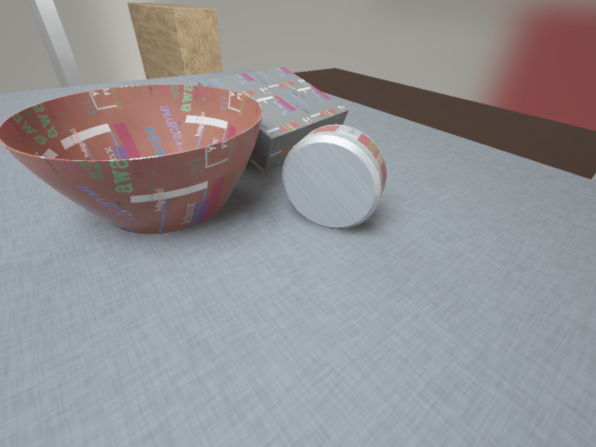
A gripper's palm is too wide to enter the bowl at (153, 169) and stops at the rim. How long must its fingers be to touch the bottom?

8.2 cm

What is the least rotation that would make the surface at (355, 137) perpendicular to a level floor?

72°

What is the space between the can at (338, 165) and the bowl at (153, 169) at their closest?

2.9 cm

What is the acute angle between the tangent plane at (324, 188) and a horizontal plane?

90°

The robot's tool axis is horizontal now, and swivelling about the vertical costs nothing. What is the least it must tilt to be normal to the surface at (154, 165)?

13°

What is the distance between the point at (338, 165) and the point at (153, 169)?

12.8 cm

